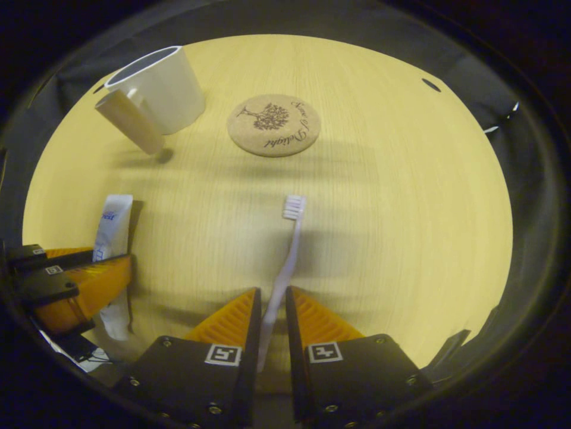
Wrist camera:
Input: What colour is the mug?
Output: The mug is white.
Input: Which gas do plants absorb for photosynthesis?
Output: Carbon dioxide
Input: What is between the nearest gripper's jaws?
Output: The handle of a toothbrush is between the jaws.
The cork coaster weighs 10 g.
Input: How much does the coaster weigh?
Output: The coaster weighs 10 g.
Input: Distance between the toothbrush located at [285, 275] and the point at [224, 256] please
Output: 4.5 centimetres
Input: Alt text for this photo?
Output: A wrist camera view of a wooden table with a mug, a round coaster and some toiletries near robot grippers.
